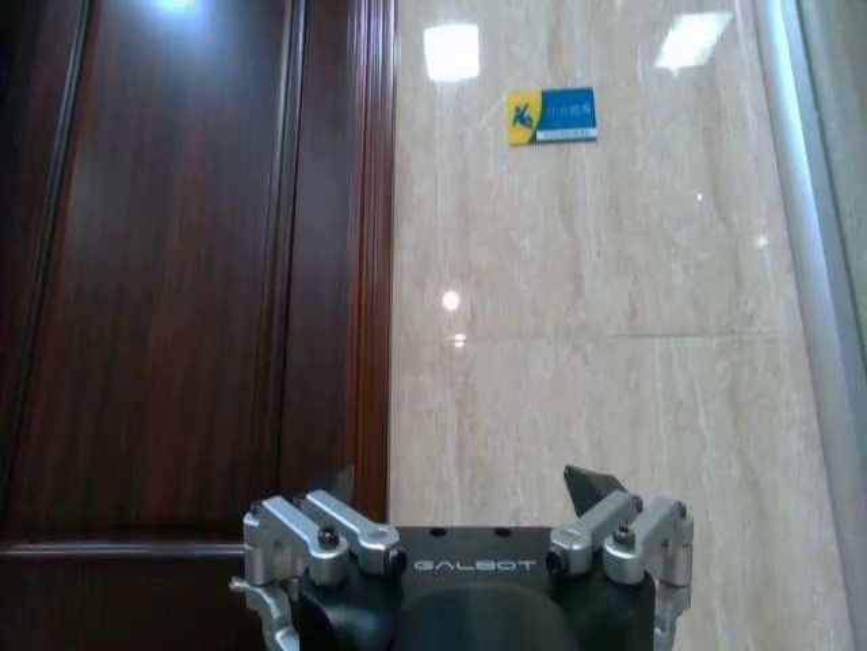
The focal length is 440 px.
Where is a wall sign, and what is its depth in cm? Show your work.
Position in the image: (543, 115)
Edges: (508, 118), (595, 114)
Size in pixels = √((595 − 508)² + (118 − 114)²) = 87 px
Real size ≈ 11.2 cm
Depth = focal length × real size ÷ size in pixels = 440 × 11.2 ÷ 87 = 56.6 cm
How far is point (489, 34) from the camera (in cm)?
61.0
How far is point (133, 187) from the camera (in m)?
0.723
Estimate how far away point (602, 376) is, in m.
0.502
